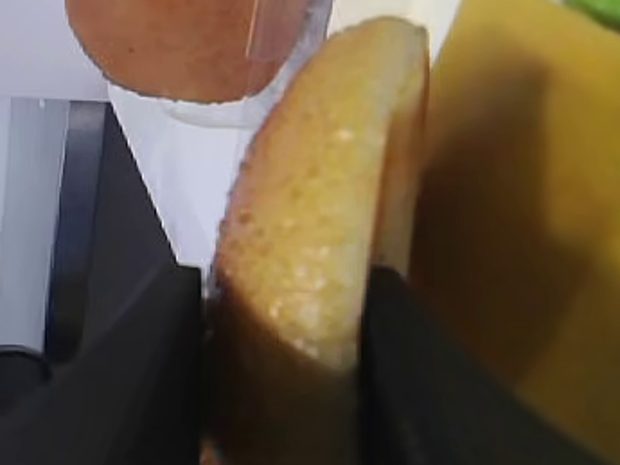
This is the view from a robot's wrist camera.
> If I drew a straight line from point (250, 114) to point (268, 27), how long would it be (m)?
around 0.039 metres
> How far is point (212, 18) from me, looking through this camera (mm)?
around 333 millimetres
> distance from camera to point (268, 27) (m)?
around 0.339 metres
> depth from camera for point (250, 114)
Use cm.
around 36.1 centimetres
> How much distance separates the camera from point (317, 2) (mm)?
around 342 millimetres
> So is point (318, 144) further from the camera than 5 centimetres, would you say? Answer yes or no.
yes
